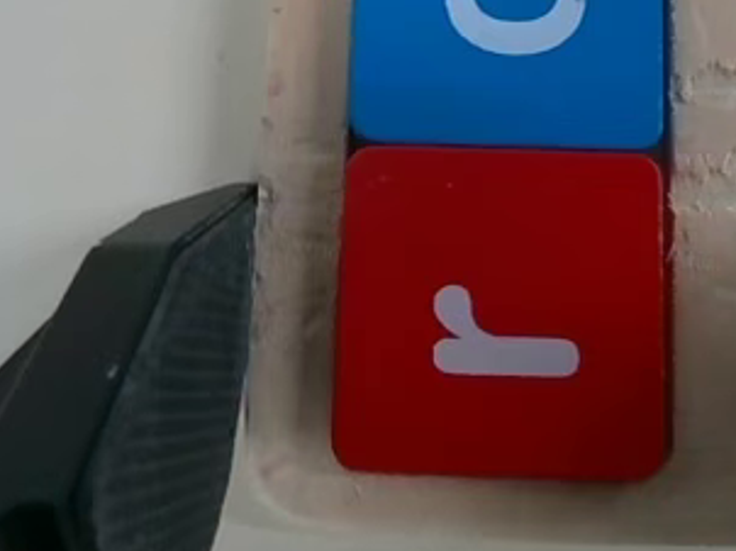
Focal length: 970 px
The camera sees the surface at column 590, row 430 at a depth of 9.4 cm.
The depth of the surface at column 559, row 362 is 9.3 cm.
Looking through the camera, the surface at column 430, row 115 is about 9.5 cm away.
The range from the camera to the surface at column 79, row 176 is 12.0 cm.
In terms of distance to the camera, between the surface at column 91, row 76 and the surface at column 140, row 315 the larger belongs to the surface at column 91, row 76.
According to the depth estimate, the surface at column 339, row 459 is 9.7 cm from the camera.
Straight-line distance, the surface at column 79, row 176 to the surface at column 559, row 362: 6.2 cm.
